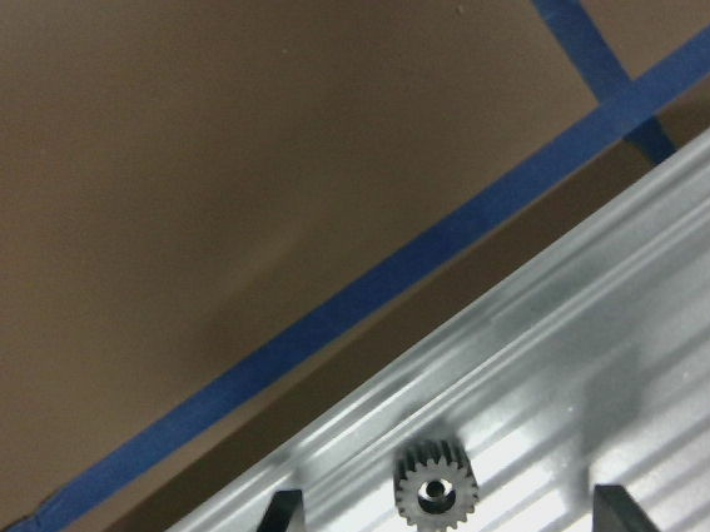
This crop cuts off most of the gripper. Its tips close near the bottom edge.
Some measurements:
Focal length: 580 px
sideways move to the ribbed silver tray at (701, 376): 6.7 cm to the right
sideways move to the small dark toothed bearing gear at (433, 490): 0.4 cm to the left
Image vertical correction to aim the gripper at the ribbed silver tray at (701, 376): up
